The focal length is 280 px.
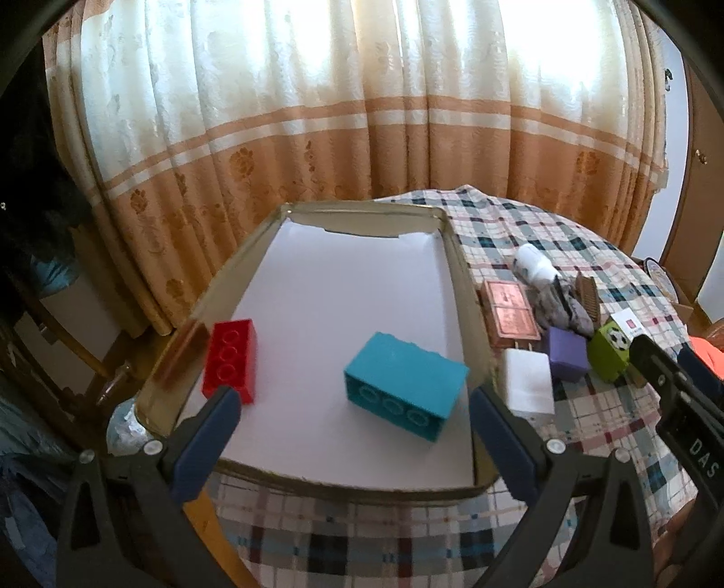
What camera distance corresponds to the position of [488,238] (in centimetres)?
32.9

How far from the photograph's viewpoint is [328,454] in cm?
14.6

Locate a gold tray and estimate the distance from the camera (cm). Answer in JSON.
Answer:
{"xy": [466, 289], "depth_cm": 20.3}

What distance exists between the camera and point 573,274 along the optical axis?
0.863 ft

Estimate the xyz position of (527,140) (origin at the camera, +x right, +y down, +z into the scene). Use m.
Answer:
(0.402, -0.391, 0.459)

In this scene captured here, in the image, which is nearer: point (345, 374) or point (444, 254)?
point (345, 374)

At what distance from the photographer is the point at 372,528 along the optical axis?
11.5 cm

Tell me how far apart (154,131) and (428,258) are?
842 mm

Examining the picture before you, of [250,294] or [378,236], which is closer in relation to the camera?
[250,294]

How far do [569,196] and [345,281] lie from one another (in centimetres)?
77.3

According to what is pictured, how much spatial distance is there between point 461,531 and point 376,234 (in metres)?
0.308

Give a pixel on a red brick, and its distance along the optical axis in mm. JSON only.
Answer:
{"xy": [231, 359], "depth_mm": 176}

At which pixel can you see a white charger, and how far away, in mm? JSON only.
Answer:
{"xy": [527, 385], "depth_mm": 155}

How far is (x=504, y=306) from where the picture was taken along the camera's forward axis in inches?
8.50

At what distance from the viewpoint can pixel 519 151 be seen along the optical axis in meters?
0.488

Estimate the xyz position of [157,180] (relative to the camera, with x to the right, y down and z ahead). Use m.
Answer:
(-0.594, -0.390, 0.615)

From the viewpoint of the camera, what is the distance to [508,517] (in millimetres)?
107

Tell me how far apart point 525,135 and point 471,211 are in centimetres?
34.1

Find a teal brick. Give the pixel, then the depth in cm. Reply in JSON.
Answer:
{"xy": [404, 385], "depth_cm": 14.4}

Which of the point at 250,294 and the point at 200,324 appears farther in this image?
the point at 250,294

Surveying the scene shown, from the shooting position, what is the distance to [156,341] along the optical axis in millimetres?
1032
